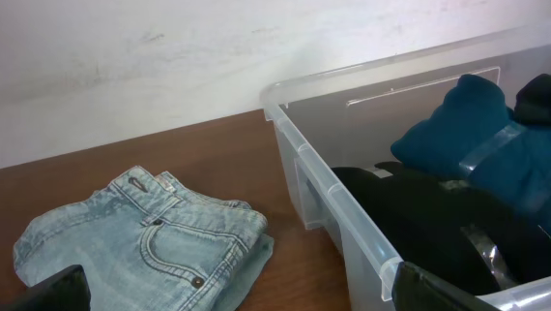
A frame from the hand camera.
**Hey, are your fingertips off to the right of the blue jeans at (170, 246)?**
Yep.

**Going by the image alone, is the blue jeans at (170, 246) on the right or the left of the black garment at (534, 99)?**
left

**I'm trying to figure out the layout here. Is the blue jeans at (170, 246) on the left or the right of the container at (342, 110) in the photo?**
left

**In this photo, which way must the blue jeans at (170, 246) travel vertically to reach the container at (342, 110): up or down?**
up

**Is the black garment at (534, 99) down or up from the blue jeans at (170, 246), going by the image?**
up

